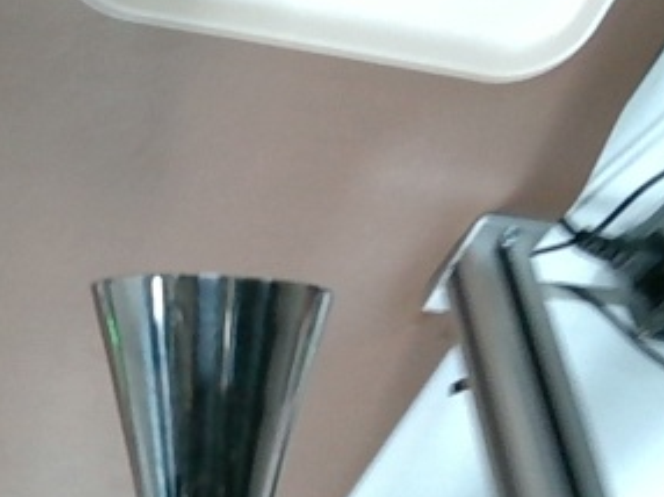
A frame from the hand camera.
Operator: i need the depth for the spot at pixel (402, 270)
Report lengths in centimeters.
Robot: 51.2 centimeters
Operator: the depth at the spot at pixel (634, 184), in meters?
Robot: 0.487 meters
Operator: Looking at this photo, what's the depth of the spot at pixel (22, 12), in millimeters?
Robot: 356 millimeters
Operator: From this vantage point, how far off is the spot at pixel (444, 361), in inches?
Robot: 23.1 inches
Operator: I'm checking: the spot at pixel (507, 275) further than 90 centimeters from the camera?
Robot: no
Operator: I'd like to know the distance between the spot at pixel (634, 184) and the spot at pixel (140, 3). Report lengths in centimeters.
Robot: 27.7 centimeters
